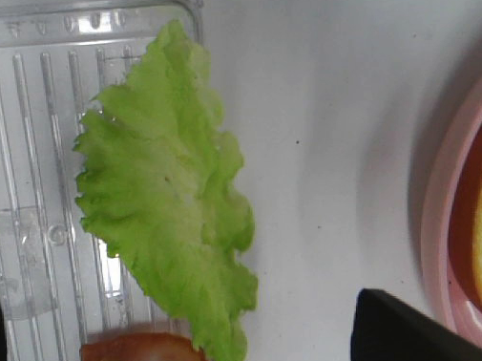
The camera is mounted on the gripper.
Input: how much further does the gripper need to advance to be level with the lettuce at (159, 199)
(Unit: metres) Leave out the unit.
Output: 0.072
